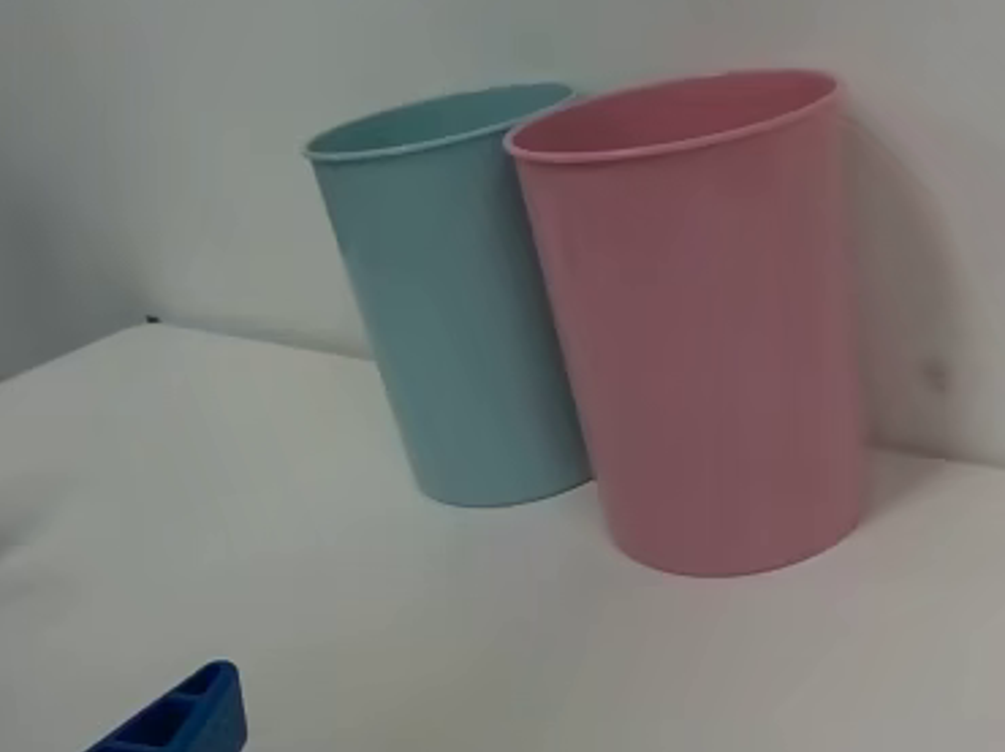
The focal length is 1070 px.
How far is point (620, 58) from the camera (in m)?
0.627
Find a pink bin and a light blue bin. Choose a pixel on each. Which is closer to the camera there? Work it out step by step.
Pink bin: at (707, 332), depth: about 48.3 cm
Light blue bin: at (460, 321), depth: about 59.3 cm
Depths: 48.3 < 59.3
Closer to the camera: pink bin
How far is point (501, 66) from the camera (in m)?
0.686
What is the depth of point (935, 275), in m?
0.567
